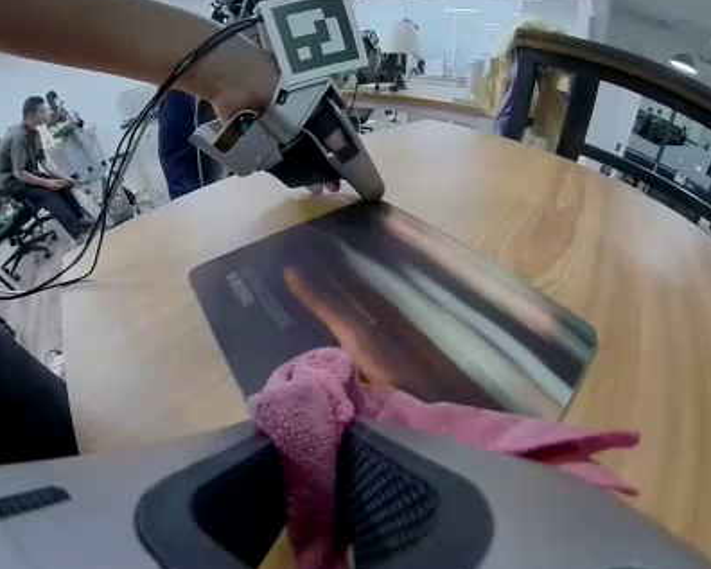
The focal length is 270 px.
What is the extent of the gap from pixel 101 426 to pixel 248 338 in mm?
101

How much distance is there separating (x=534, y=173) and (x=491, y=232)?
9.82 inches

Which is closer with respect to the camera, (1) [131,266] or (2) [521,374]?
(2) [521,374]

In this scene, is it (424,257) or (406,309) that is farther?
(424,257)

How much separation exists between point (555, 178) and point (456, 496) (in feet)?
1.64

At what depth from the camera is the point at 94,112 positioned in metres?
1.73

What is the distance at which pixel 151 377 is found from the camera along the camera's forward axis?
0.414 ft

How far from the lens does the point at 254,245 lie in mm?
221

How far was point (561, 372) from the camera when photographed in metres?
0.14

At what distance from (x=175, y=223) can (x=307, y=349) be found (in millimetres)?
226

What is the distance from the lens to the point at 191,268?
198mm

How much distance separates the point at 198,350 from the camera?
143mm

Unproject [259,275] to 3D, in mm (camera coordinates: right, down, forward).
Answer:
(-72, -7, 193)

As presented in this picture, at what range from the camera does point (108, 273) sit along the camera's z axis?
19.2cm

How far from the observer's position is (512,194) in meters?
0.32

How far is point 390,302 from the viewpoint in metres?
0.18

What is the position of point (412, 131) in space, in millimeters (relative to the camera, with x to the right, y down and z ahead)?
(124, -320, 524)

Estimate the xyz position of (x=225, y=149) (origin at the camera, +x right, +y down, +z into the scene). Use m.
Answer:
(-0.110, -0.117, 0.201)

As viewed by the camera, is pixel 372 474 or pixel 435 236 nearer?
pixel 372 474

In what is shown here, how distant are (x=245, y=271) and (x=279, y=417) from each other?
0.14m

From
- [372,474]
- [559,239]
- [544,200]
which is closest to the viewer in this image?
[372,474]

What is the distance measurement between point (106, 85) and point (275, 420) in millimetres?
3530

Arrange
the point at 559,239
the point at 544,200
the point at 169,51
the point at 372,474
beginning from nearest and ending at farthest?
the point at 372,474 < the point at 169,51 < the point at 559,239 < the point at 544,200
